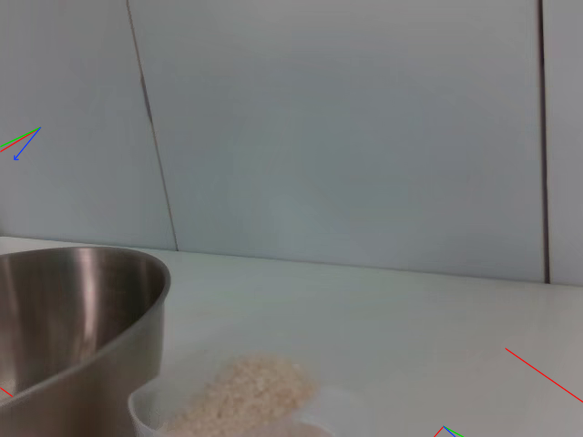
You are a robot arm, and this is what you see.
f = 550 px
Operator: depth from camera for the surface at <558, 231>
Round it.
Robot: about 42cm
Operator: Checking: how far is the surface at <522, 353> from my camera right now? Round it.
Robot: about 35cm
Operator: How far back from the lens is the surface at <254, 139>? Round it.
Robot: about 54cm
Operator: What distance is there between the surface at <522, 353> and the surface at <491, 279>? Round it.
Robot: about 13cm
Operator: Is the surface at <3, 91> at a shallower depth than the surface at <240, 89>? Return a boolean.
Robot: false
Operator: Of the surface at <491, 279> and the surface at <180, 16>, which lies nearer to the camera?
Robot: the surface at <491, 279>
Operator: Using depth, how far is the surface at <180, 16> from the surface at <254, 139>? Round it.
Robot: about 14cm
